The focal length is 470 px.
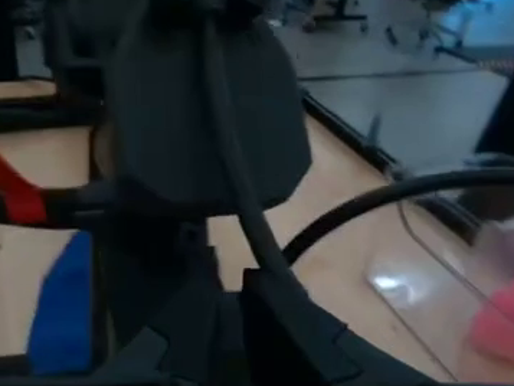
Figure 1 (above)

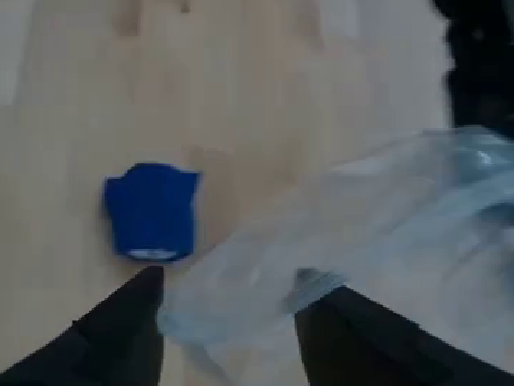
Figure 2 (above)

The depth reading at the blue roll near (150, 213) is 0.292 m.
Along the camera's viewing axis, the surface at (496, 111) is 0.182 m out.
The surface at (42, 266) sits 0.275 m from the camera.
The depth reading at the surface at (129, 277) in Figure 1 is 0.189 m.
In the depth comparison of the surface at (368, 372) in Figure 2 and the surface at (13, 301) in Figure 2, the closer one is the surface at (368, 372) in Figure 2.
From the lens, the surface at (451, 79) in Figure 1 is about 3.852 m away.
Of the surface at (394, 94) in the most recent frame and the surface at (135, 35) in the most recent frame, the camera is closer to the surface at (135, 35) in the most recent frame.
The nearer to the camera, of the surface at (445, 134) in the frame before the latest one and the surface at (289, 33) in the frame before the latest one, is the surface at (445, 134) in the frame before the latest one.
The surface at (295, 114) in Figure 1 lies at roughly 0.150 m from the camera.
